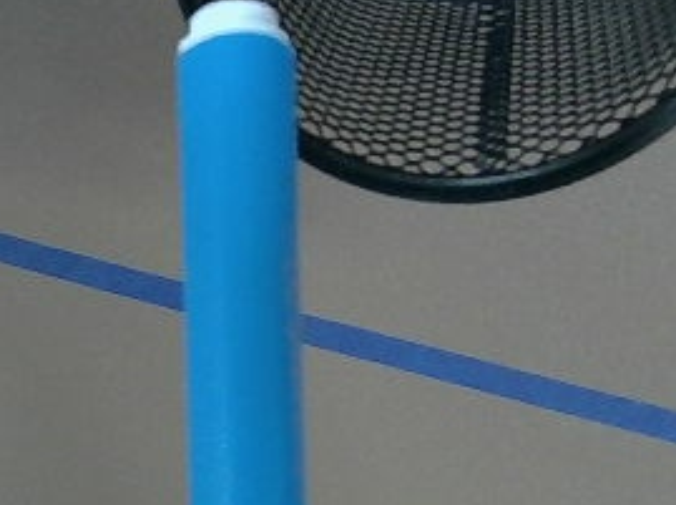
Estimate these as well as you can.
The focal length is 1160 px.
What's the camera-distance offset of the spot at (162, 337) beyond the spot at (338, 43)? (Unit: mm) Reply in plain English.
The spot at (162, 337) is farther by 103 millimetres.
What's the camera-distance offset of the spot at (586, 257) beyond the blue pen located at (247, 491)? (Unit: mm) Reply in plain English.
The spot at (586, 257) is farther by 177 millimetres.
What's the camera-distance offset of the spot at (81, 149) beyond the spot at (408, 154)? (Unit: mm) Reply in plain English.
The spot at (81, 149) is farther by 106 millimetres.
